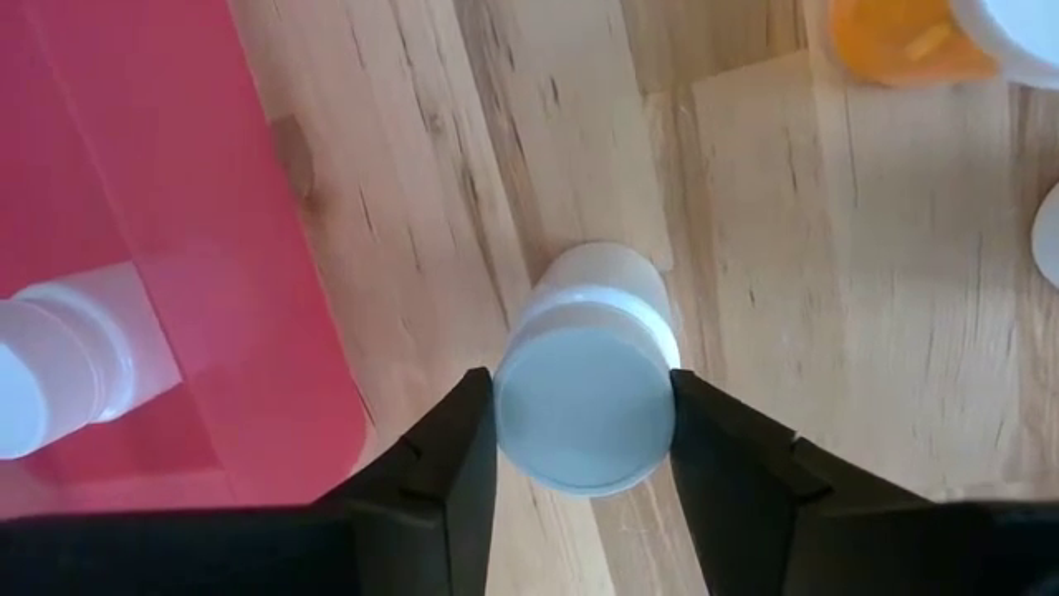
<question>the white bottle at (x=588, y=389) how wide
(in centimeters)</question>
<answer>~3.3 cm</answer>
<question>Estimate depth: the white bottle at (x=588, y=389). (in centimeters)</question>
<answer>~9.8 cm</answer>
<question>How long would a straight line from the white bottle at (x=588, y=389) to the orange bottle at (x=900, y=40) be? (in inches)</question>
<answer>~4.1 in</answer>
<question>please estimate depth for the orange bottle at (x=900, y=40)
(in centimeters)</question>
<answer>~11.8 cm</answer>
